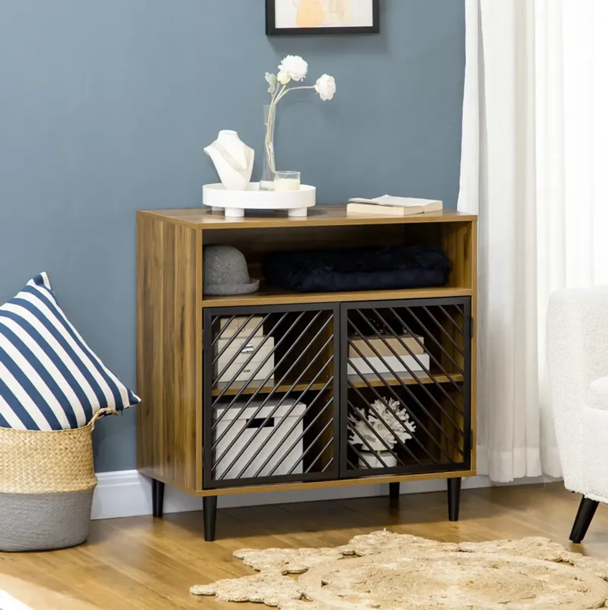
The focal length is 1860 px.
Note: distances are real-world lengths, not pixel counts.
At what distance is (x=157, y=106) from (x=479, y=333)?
123 cm

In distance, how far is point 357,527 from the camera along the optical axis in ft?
16.5

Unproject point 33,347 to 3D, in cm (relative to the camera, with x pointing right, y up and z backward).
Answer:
(-67, -11, -464)

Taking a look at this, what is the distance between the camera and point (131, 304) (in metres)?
5.15

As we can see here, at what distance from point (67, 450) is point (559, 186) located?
1824mm

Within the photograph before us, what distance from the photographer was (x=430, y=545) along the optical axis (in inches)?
184

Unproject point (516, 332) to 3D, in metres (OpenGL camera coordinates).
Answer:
(0.64, -0.08, -5.58)

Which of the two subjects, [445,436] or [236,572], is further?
[445,436]

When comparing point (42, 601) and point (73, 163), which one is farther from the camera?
point (73, 163)

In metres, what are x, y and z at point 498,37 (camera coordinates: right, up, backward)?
(0.56, 0.78, -5.39)

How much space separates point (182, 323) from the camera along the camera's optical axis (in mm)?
4724

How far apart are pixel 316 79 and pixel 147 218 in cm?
70

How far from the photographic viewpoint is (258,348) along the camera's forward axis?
4782 mm

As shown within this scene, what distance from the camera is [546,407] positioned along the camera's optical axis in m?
5.72

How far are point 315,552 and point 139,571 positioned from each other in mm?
451

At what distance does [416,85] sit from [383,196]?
40 cm

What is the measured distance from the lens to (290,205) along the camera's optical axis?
481cm

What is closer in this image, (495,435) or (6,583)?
(6,583)

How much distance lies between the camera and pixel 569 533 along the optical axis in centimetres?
493

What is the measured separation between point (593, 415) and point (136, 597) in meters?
1.21

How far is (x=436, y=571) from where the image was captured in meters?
4.30
